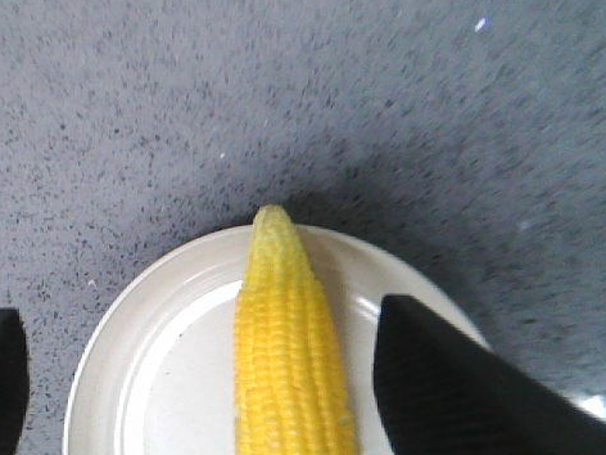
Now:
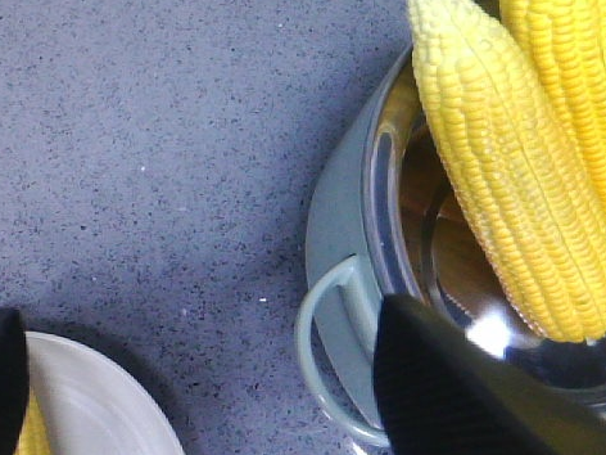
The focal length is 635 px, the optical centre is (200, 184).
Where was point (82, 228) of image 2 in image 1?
[388, 104]
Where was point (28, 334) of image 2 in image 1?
[322, 232]
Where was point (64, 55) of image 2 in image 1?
out of view
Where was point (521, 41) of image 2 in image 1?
out of view
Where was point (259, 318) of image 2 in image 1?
out of view
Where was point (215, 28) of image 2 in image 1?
out of view
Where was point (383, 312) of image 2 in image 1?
on the gripper
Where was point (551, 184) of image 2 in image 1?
out of view
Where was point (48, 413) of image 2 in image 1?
[338, 323]
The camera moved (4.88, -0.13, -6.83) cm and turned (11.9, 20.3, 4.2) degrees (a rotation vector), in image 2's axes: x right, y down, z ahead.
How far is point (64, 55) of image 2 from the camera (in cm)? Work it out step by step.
Same point in image 1: out of view, so can't triangulate
Estimated depth ≈ 43.4 cm
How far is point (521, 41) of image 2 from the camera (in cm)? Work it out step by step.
Same point in image 1: out of view, so can't triangulate
Estimated depth ≈ 26.7 cm
